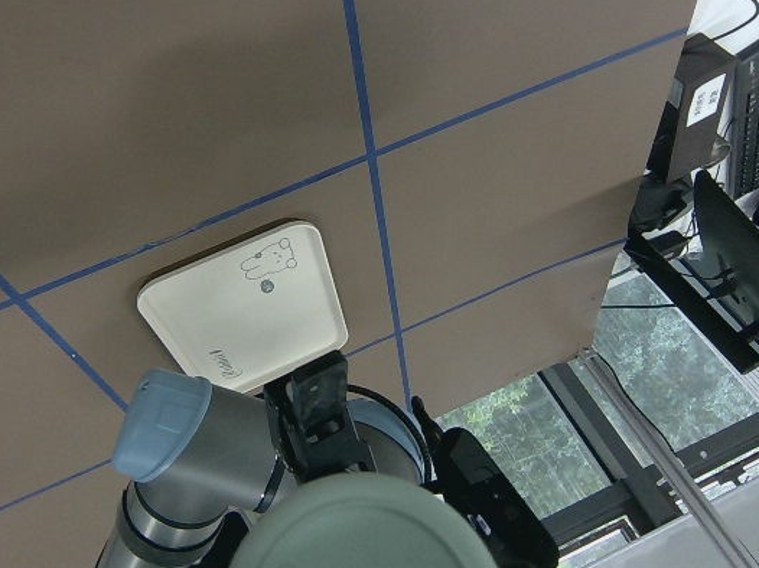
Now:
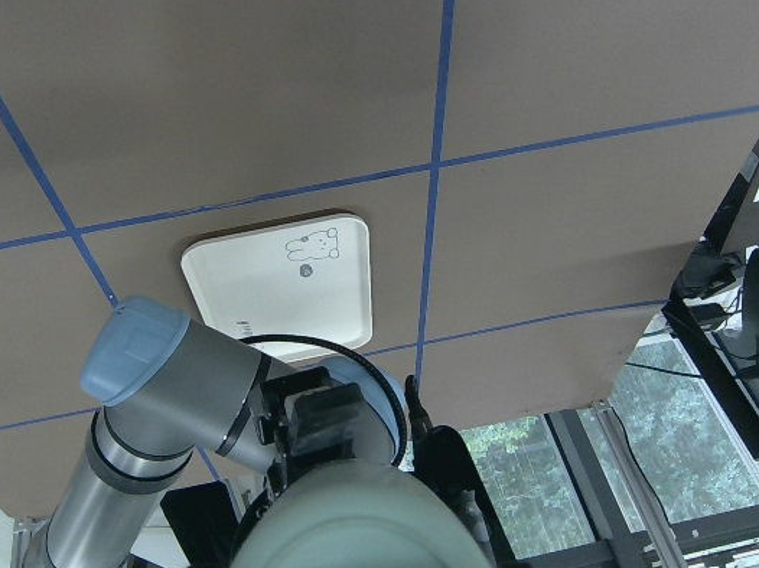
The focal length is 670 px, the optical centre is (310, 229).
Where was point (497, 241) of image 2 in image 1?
[449, 217]
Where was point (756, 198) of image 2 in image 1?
[689, 122]
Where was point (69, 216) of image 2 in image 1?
[11, 285]
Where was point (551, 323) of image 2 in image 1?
[521, 285]
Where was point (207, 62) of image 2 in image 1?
[115, 100]
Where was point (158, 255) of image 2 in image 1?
[110, 303]
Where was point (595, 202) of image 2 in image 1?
[535, 159]
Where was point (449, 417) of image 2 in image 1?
[446, 395]
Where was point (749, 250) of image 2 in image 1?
[693, 173]
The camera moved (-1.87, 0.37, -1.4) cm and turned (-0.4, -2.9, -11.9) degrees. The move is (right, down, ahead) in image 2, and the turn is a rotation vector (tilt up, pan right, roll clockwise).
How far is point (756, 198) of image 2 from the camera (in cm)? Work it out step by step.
In image 1: (689, 122)
Lens distortion: small
With the camera's turn undone = (689, 122) rotated by (0.4, 2.9, 11.9) degrees = (750, 200)
Shift in x = 750 − 756 = -6 px, too small to triangulate
Depth by eye ≈ 95.1 cm
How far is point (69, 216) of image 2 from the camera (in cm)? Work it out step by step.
In image 1: (11, 285)
Lens distortion: small
With the camera's turn undone = (11, 285) rotated by (0.4, 2.9, 11.9) degrees = (46, 221)
Shift in x = 46 − 69 = -23 px
Pixels from centre = 46 − 310 = -264 px
Depth = (focal length × move right − pixels from centre × move ahead) ÷ shift = (670 × (-1.87) − (-264) × (-1.4)) ÷ (-23) = (-1252.9 − 369.6) ÷ (-23) = -1622.5 ÷ (-23) = 70.5 cm
